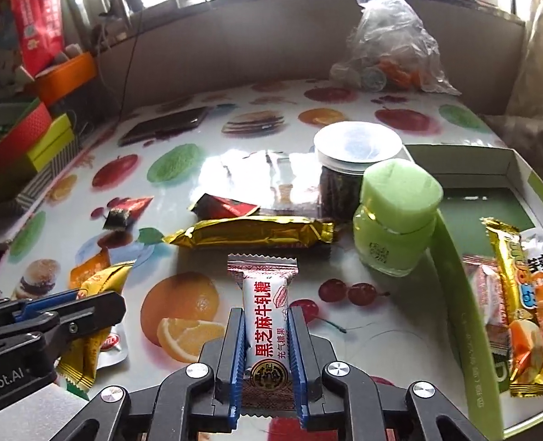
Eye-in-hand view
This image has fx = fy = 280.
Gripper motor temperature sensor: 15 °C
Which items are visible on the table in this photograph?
Wrapped snacks, jars, a box, a plastic bag and a dark flat object
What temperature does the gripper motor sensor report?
15 °C
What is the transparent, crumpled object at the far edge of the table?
A plastic bag
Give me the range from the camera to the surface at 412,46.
About 357 mm from the camera.
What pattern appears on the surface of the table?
The table surface is printed with colourful images of fruit and other food on a pale background.
